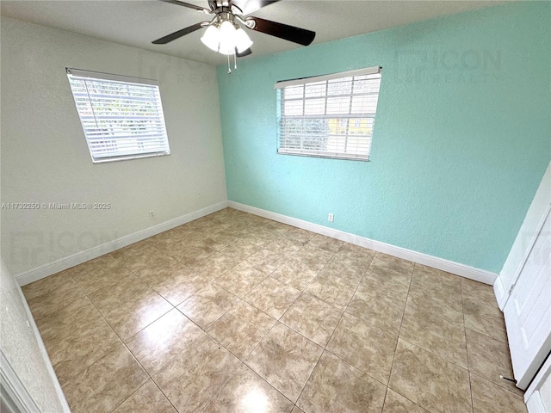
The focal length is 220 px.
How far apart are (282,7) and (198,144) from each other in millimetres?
2151

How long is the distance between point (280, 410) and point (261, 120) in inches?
118

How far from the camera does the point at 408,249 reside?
244 centimetres

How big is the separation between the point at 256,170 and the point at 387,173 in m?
1.85

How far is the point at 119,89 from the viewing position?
245 centimetres

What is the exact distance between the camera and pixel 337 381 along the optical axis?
4.36 feet

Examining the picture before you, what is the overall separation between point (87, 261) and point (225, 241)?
4.93ft

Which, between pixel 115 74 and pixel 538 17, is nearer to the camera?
pixel 538 17

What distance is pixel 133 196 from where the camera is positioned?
2.77m

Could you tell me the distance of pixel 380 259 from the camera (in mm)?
2486

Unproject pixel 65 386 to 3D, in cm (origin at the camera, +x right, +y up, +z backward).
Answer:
(-123, -105, -130)

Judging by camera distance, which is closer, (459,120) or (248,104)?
(459,120)

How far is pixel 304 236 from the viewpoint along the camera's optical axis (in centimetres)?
301

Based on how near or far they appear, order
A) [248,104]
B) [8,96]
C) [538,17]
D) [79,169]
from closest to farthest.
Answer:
1. [538,17]
2. [8,96]
3. [79,169]
4. [248,104]

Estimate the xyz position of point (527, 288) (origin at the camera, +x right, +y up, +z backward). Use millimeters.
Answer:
(1700, -555, -1501)

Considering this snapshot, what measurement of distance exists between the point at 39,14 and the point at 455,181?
12.0 feet

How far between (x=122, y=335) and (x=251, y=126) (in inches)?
109

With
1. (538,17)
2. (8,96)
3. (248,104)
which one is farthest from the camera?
(248,104)

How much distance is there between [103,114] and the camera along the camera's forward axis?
2359mm

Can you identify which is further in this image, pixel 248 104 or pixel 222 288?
pixel 248 104

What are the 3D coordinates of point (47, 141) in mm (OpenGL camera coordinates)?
(-2124, 606, -2074)

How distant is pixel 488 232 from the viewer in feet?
6.55

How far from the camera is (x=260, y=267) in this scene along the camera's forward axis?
2.37m
